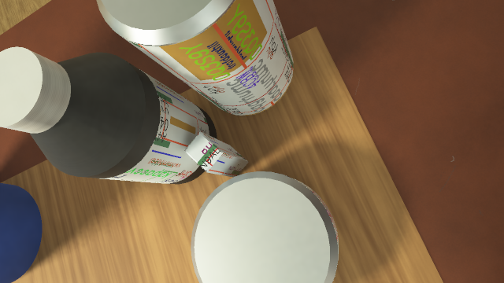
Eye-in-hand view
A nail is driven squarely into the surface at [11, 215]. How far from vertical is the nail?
~85°.

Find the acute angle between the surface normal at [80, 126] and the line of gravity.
~57°.

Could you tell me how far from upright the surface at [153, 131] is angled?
~0°.

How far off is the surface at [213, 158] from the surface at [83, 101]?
~7 centimeters.

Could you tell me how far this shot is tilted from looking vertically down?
~17°.

